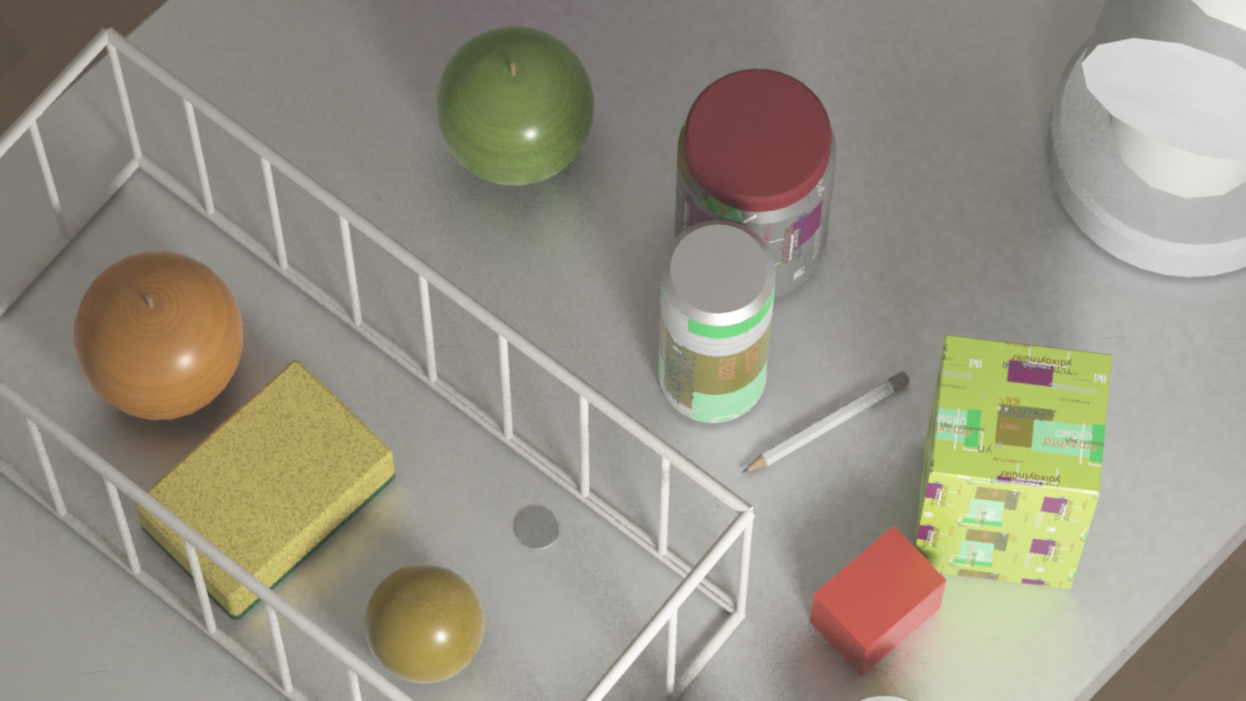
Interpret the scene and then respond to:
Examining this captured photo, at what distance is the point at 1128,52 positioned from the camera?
1.98 meters

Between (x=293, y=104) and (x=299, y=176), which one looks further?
(x=293, y=104)

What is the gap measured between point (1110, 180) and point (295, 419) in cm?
41.7

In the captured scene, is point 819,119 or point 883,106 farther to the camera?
point 883,106

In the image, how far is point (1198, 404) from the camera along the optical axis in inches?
83.76

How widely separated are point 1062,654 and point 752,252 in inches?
9.94

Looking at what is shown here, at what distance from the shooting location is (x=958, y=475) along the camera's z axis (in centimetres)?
197.0

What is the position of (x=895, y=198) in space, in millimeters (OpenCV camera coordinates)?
(136, -76, 2168)

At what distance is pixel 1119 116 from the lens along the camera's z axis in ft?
6.69

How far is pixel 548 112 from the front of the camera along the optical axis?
2113mm

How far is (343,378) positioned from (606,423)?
132mm

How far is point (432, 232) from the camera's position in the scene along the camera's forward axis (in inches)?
85.08

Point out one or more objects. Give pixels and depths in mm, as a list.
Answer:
- pencil [829,421]: 2116 mm
- can [716,320]: 2001 mm

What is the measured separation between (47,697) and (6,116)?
3.135 ft

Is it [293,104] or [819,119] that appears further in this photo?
[293,104]

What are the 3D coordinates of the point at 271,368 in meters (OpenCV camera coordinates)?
(-0.173, 0.009, 2.133)

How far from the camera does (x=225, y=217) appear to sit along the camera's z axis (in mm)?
2156

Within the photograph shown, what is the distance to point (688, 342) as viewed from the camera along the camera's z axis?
203.2 cm
